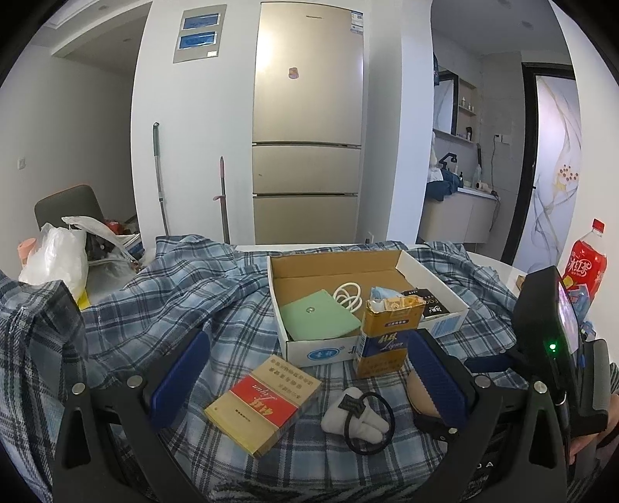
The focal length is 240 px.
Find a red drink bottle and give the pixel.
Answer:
(584, 259)

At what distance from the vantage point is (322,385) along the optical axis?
20.3 centimetres

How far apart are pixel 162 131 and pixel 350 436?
5.875 ft

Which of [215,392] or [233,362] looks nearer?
[215,392]

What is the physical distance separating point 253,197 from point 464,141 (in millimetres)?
1890

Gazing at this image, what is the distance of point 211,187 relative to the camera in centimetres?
146.4

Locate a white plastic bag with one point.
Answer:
[54, 257]

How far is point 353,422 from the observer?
148 mm

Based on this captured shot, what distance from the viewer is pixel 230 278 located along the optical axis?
1.187ft

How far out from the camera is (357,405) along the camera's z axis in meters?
0.16

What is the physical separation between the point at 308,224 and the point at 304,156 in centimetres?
34.2

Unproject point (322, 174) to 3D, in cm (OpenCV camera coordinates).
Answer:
(6.4, -41.5, 108.7)

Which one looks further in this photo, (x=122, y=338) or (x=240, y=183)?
(x=240, y=183)

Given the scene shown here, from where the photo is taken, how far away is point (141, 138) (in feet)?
3.88

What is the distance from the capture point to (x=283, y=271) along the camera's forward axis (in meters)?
0.37

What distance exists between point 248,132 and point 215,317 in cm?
144.2

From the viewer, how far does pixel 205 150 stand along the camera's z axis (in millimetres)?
1345

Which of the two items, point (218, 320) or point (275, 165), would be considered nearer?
point (218, 320)

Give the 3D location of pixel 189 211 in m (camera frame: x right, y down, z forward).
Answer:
(-0.843, -0.347, 1.500)
